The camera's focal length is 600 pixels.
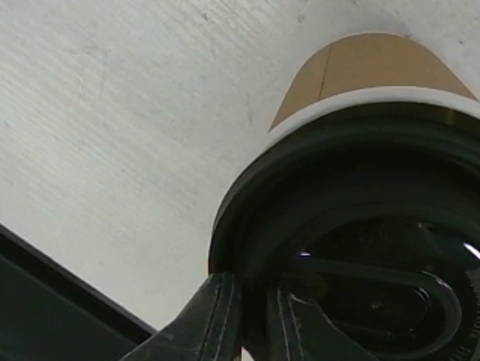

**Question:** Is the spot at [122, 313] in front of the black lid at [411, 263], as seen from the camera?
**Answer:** no

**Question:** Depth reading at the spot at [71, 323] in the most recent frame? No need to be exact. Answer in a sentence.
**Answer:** Along the camera's viewing axis, the spot at [71, 323] in the most recent frame is 327 mm out.

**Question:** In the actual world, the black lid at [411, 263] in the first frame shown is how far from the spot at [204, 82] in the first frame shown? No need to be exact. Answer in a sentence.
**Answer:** As the crow flies, the black lid at [411, 263] in the first frame shown to the spot at [204, 82] in the first frame shown is 130 mm.

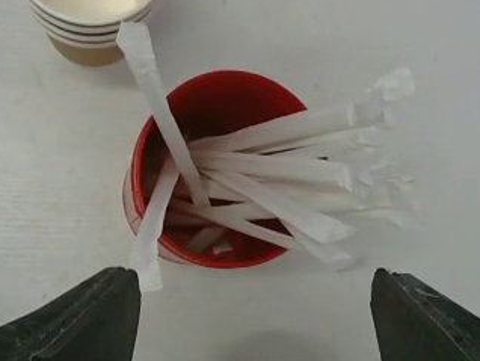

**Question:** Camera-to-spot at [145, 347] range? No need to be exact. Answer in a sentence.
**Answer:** Looking through the camera, the spot at [145, 347] is about 442 mm away.

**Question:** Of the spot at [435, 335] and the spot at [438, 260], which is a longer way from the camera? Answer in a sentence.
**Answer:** Checking the spot at [435, 335] against the spot at [438, 260], the farther from the camera turns out to be the spot at [438, 260].

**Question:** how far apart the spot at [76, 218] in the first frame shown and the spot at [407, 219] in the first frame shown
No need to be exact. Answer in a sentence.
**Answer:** Measured in 3D, the distance from the spot at [76, 218] in the first frame shown to the spot at [407, 219] in the first frame shown is 194 mm.

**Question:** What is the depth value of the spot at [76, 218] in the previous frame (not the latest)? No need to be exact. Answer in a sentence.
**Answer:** The range from the camera to the spot at [76, 218] in the previous frame (not the latest) is 287 mm.

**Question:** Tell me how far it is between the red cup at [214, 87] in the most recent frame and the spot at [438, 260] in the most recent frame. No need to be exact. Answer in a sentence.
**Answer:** The distance of the red cup at [214, 87] in the most recent frame from the spot at [438, 260] in the most recent frame is about 276 mm.

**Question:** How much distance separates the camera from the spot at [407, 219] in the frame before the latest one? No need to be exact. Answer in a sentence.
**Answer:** The spot at [407, 219] in the frame before the latest one appears at a camera distance of 130 mm.

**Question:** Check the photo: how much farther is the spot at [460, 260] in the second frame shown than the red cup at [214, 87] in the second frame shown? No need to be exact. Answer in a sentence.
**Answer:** Depth-wise, the spot at [460, 260] in the second frame shown exceeds the red cup at [214, 87] in the second frame shown by 173 mm.

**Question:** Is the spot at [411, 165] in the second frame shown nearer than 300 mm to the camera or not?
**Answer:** no

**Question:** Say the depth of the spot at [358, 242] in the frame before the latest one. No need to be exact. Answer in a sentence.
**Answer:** The distance from the camera to the spot at [358, 242] in the frame before the latest one is 135 mm.

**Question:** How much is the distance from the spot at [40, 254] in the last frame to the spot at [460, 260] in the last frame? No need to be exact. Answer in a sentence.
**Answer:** Taking depth into account, the spot at [40, 254] in the last frame and the spot at [460, 260] in the last frame are 343 mm apart.

